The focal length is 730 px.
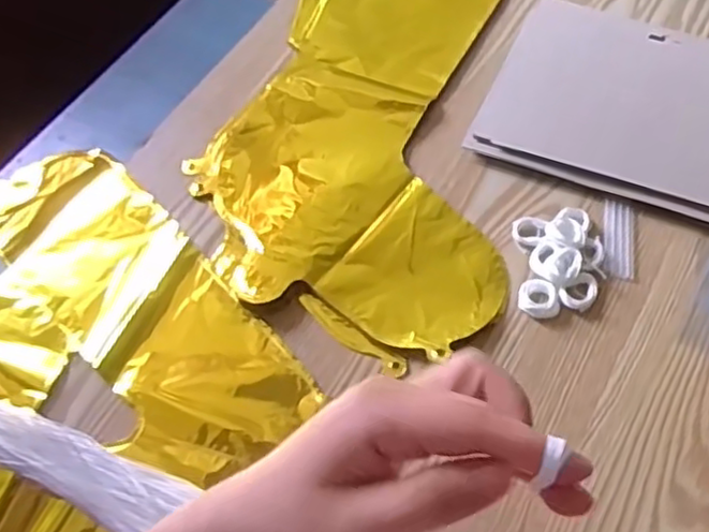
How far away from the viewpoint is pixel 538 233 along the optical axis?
0.52 meters

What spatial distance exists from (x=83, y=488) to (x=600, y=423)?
0.31 meters

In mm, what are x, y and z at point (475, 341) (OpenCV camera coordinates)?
(81, 51, 482)

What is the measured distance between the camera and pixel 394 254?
1.733 feet

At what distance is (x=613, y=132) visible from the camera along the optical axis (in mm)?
560

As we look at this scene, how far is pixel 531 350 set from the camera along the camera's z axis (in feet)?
1.56

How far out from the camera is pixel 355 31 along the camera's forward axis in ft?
2.17

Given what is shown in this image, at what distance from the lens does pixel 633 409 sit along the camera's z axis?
44.8cm

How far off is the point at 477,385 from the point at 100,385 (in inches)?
12.66

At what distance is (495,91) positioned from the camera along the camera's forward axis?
0.58 meters

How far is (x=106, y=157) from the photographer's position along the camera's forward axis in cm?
63.0

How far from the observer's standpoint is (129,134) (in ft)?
2.27

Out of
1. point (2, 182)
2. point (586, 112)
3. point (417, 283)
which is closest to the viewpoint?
point (417, 283)

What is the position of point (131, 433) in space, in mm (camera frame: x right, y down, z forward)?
(-142, 108, 484)

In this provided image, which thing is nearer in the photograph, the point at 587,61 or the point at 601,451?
the point at 601,451

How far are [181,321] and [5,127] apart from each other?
25.30 inches

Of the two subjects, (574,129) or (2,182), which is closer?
(574,129)

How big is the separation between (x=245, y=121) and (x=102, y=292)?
17.4 cm

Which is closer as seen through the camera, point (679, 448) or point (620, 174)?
point (679, 448)

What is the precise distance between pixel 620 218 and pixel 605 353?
0.365 ft

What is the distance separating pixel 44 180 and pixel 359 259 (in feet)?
0.91

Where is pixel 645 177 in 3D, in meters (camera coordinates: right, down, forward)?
(0.222, -0.068, 0.541)

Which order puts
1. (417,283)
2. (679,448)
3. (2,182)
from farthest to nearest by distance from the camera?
1. (2,182)
2. (417,283)
3. (679,448)
